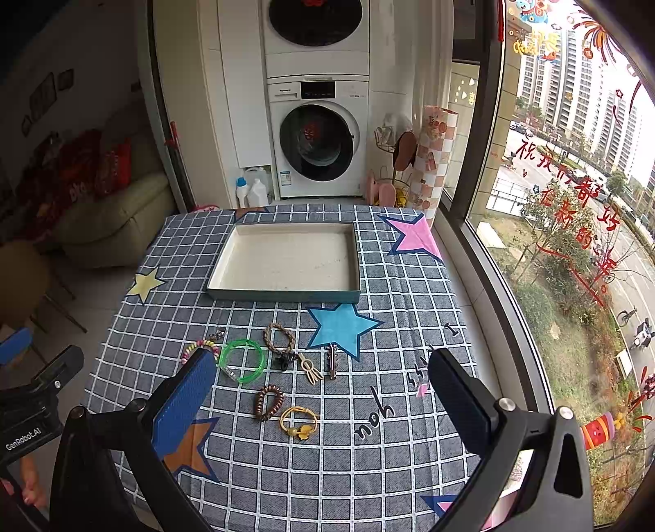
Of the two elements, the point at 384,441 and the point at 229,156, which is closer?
the point at 384,441

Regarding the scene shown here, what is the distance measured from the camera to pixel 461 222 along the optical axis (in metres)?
1.24

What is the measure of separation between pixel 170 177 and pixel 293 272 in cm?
127.4

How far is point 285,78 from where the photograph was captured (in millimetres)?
1076

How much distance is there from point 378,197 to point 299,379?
4.573 feet

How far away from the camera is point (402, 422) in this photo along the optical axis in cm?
30.8

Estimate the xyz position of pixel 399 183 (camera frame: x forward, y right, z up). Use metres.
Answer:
(1.510, 0.514, 0.627)

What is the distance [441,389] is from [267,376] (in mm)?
322

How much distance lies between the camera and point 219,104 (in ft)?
3.48

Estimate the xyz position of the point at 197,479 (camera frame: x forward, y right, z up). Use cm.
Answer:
(24.6, -18.0, -29.0)

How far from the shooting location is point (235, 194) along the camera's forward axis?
1486 millimetres

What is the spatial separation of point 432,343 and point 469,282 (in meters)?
0.93

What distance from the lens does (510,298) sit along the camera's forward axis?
0.88 m

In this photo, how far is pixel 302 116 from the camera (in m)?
1.20

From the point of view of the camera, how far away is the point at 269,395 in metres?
0.34

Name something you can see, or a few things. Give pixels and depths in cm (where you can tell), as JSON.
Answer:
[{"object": "table", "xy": [287, 471], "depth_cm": 26.7}, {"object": "yellow hair tie", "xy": [299, 422]}, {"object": "dark coil band", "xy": [269, 402]}]

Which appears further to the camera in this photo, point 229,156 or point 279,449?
point 229,156
